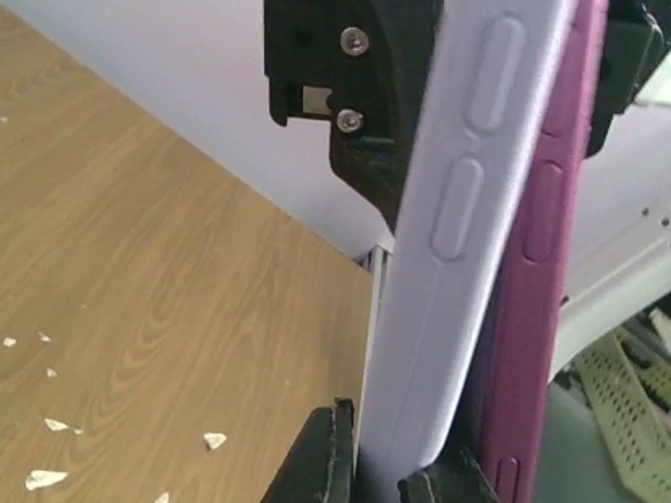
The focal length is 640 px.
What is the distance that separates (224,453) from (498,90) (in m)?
0.439

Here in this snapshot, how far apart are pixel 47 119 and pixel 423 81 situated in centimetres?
54.7

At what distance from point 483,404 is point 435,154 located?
1.40 inches

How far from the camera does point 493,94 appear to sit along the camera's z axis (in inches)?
2.38

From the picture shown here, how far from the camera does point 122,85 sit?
2.424ft

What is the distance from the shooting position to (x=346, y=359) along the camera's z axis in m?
0.625

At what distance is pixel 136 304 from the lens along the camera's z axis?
0.501 metres

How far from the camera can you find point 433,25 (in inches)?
4.63

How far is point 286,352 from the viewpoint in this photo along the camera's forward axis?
575 millimetres

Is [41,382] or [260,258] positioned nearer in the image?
[41,382]

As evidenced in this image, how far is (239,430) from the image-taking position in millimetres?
482

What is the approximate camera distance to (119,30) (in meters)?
0.708

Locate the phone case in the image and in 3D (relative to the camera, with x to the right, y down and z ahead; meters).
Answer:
(487, 146), at (0.015, -0.010, 0.062)

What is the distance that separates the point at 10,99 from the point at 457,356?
0.594 meters

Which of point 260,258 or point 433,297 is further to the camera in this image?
point 260,258

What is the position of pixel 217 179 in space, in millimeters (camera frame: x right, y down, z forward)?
(-126, -79, 696)

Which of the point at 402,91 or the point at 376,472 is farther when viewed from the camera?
the point at 402,91

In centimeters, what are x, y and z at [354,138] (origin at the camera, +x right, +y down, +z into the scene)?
(0.5, -2.8, 15.9)
